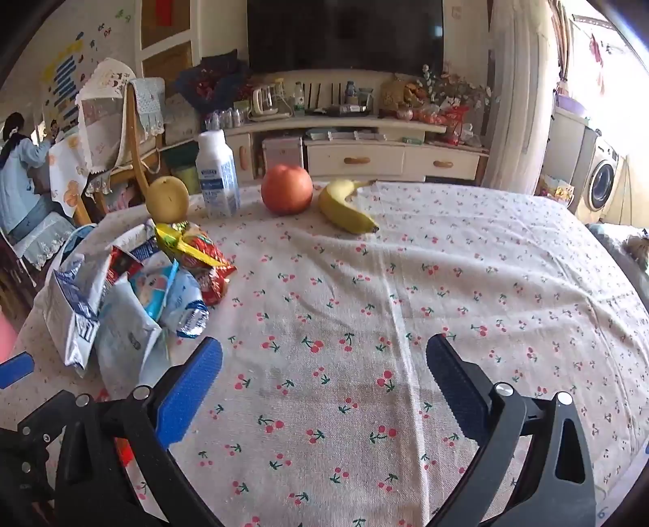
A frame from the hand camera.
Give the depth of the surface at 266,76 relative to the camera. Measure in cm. Its depth is about 115.9 cm.
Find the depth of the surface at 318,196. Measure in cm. Close to 38.7 cm.
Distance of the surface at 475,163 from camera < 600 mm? no
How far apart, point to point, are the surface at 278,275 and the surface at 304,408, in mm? I get 144 mm.
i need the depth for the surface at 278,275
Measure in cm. The surface at 278,275 sits about 26.0 cm away.
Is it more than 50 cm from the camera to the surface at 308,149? yes
